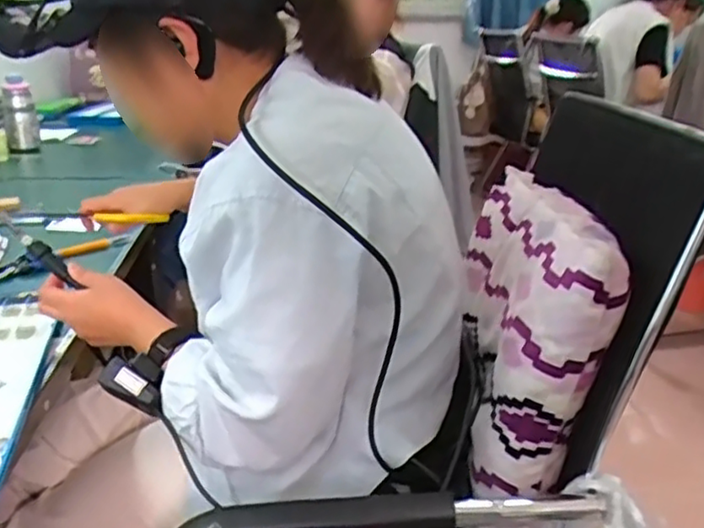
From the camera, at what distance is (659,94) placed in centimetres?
143.9

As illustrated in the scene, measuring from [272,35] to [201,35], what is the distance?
78 mm

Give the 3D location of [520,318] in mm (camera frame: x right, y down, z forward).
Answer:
(162, 52, 636)

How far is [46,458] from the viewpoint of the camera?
2.682 ft

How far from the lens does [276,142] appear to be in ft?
1.787

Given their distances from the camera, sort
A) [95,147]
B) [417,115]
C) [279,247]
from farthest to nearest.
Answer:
1. [95,147]
2. [417,115]
3. [279,247]

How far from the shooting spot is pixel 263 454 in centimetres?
59.9

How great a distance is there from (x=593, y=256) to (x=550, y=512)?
230 mm

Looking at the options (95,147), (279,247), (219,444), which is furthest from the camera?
(95,147)

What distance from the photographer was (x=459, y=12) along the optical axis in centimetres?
226.5

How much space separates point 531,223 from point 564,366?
0.642 feet

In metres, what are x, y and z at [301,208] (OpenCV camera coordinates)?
(-0.040, -0.044, 0.536)

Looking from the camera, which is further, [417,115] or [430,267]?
[417,115]

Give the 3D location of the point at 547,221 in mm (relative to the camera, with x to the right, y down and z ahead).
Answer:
(204, -44, 690)

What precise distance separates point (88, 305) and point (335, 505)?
34.0cm

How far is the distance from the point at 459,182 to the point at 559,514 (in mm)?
1084

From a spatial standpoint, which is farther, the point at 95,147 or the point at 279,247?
the point at 95,147

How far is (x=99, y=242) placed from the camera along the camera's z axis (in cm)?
101.2

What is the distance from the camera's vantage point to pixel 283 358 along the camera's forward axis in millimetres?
547

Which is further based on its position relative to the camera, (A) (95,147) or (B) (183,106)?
(A) (95,147)

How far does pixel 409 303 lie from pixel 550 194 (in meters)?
0.237

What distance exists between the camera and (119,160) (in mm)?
1872

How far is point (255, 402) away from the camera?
573 mm
